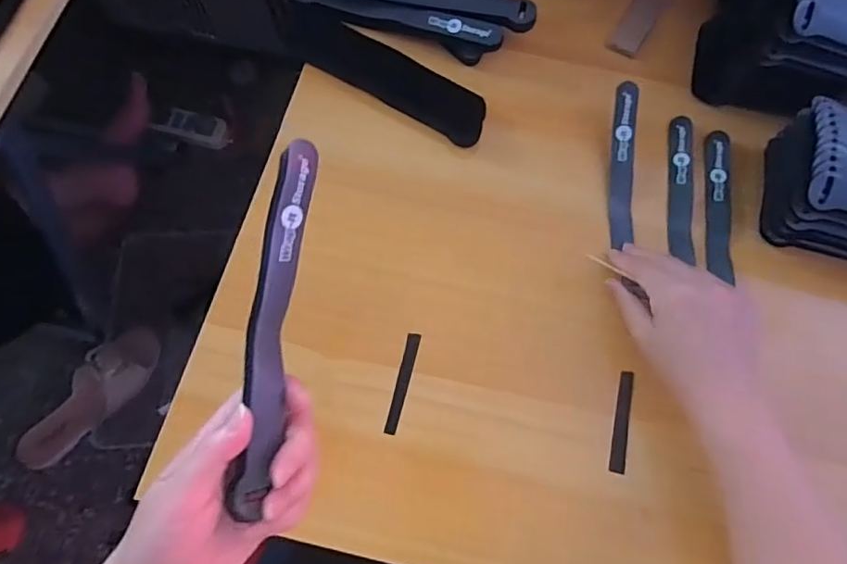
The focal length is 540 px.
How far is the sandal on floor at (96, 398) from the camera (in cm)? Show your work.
Endpoints: (17, 458), (157, 335)
Physical size ~ 27.4 cm
Size in pixels = sqrt((157 - 17)**2 + (458 - 335)**2) = 186 px
Depth = focal length * physical size / size in pixels = 540 * 27.4 / 186 = 79.5 cm
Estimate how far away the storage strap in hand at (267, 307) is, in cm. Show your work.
Endpoints: (300, 138), (247, 521)
Physical size ~ 20.7 cm
Size in pixels = sqrt((300 - 247)**2 + (521 - 138)**2) = 387 px
Depth = focal length * physical size / size in pixels = 540 * 20.7 / 387 = 28.9 cm
